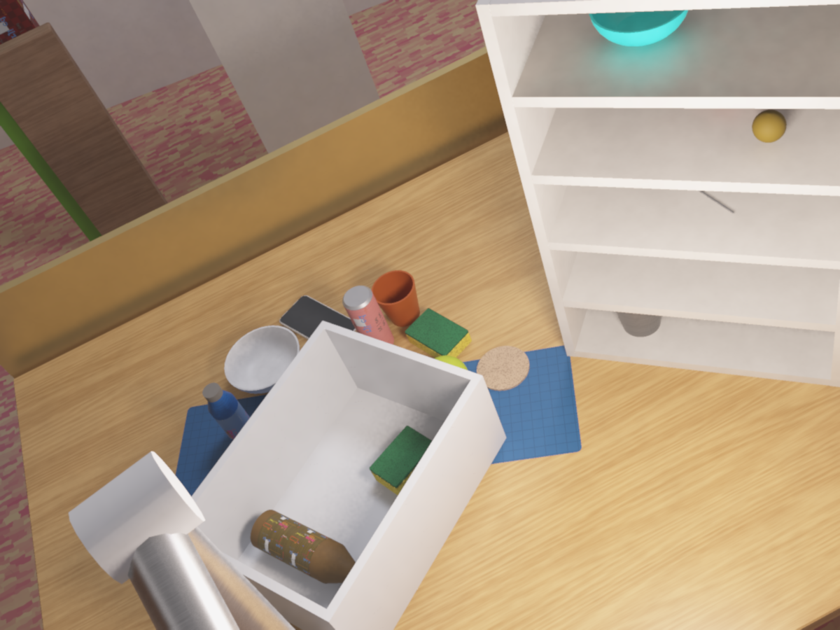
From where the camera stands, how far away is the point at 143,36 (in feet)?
12.84

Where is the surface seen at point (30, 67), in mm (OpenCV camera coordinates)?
(-1015, -645, 2474)

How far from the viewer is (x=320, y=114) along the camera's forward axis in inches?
116.17

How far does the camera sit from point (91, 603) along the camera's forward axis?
1504 mm

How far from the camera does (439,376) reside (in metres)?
1.41

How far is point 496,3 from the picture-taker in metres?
1.05

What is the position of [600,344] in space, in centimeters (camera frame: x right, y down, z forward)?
(29.2, 4.7, 153.2)

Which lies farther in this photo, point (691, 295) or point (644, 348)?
point (644, 348)

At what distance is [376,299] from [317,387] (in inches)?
8.27

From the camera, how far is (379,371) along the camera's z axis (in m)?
1.52

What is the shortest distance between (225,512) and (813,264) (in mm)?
896

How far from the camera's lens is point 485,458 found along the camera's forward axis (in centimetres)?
144.4

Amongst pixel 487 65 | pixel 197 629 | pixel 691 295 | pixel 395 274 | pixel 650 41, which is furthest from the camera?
pixel 487 65

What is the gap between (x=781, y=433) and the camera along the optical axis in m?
1.37

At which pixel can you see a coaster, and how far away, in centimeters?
(503,367), 156.9 centimeters

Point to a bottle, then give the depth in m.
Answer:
(302,547), 1.389 m

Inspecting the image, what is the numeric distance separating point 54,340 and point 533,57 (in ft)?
3.88

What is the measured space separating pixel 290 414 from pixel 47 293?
63.8cm

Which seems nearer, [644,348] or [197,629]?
[197,629]
